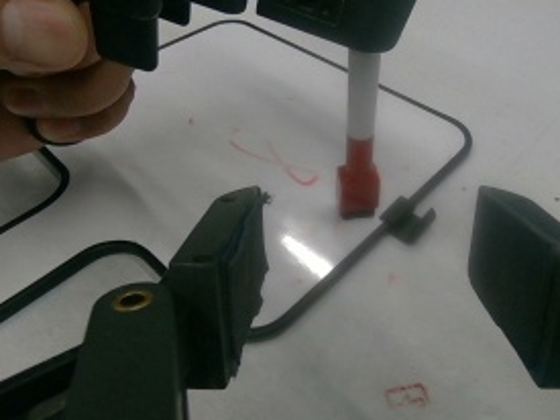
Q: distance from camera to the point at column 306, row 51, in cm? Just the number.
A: 28.6
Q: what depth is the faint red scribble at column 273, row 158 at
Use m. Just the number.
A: 0.220
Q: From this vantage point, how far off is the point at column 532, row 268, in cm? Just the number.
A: 6.9
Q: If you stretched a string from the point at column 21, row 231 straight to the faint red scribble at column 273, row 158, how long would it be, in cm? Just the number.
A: 11.4
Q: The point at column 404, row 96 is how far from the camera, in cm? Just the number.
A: 24.6
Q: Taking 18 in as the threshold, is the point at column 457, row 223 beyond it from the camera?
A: no
